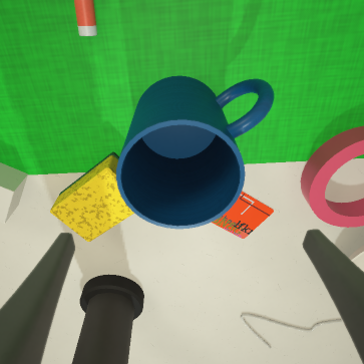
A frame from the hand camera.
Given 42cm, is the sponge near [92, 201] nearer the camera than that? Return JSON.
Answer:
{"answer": true}
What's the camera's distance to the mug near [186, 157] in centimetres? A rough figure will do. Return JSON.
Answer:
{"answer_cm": 29}
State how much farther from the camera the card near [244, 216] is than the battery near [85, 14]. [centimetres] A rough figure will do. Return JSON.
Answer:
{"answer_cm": 13}
